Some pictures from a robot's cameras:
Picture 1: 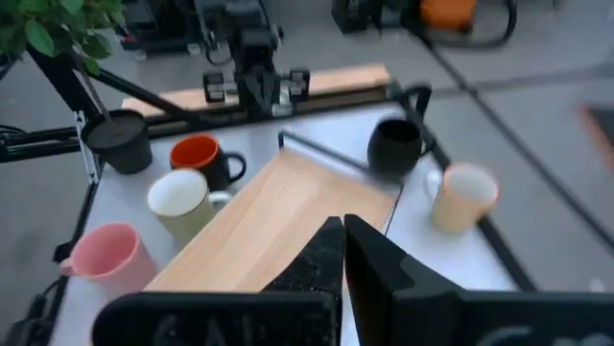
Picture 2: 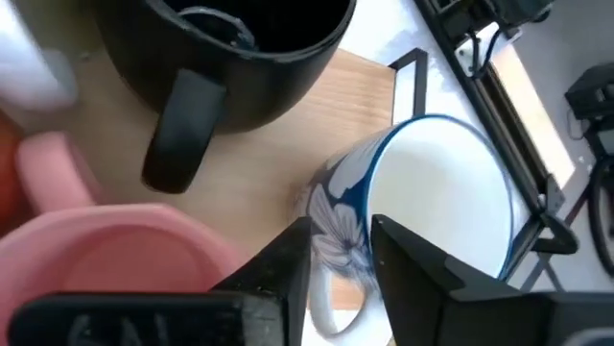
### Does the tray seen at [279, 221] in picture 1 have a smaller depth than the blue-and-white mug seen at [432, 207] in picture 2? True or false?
false

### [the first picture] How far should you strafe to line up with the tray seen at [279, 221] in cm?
4.9 centimetres to the left

